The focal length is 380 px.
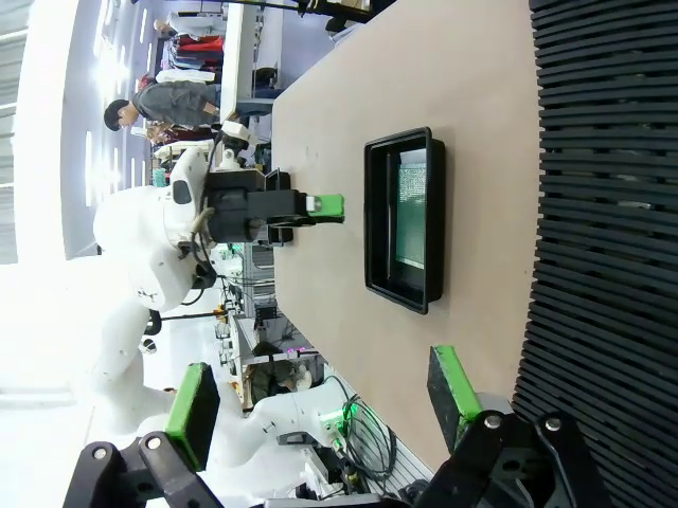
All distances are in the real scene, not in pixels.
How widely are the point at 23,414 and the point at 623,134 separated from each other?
5.282m

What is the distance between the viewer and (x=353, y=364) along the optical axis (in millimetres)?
636

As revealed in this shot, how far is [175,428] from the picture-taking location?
3.77 inches

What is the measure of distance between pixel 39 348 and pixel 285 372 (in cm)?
304.1

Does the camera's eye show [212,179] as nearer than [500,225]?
No

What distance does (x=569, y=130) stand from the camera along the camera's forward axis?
0.218 m

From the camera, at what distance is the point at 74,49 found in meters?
3.263

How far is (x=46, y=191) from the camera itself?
10.771 ft

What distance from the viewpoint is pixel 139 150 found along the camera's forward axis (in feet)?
20.238

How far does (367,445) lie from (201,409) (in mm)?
930

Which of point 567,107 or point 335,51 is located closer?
point 567,107

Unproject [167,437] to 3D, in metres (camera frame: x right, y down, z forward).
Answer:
(-0.047, 0.047, 0.089)

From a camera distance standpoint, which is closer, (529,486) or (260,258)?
(529,486)

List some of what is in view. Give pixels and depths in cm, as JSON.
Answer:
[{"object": "rack", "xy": [603, 212], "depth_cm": 20.2}]

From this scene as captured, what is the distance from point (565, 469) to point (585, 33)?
25.5cm

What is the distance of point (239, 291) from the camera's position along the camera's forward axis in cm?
266.7

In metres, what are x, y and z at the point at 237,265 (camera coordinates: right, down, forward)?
(-0.708, 0.013, 2.583)

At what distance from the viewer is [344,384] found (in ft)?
3.411
